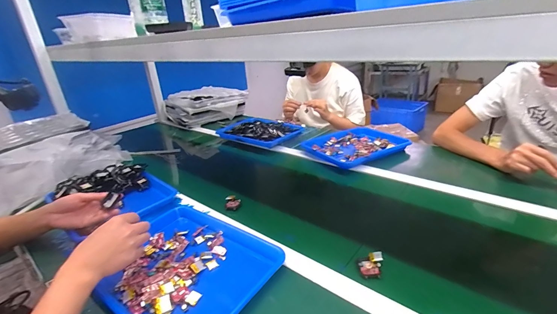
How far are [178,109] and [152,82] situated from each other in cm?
16.1

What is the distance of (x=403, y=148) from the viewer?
3.067ft

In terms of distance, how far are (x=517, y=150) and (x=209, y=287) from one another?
79.7 centimetres

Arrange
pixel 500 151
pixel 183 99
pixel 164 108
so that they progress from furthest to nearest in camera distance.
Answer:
pixel 164 108
pixel 183 99
pixel 500 151

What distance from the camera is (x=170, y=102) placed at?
1442mm

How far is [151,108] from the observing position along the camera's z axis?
1.823 meters

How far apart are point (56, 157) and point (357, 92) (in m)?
1.114

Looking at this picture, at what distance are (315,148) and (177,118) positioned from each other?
0.758 m

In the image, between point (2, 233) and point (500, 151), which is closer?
point (2, 233)

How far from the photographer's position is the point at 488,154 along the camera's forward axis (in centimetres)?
80.3

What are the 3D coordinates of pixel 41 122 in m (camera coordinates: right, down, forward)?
(-0.839, -0.123, 0.994)

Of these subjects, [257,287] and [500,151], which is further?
[500,151]

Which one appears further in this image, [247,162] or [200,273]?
[247,162]

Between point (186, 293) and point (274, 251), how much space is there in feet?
0.532

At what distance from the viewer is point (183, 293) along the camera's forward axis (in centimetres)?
46.6

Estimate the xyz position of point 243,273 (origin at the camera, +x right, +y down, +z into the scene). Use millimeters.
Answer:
(-62, 205, 492)

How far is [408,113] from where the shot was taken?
2609mm

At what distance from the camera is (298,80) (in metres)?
1.335

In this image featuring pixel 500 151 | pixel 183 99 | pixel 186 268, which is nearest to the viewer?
pixel 186 268

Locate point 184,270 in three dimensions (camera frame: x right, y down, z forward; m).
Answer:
(-0.168, 0.203, 0.503)

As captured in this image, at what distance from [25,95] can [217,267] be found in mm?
441

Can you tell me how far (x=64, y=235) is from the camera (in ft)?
2.098

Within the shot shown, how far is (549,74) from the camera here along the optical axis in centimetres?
71.7
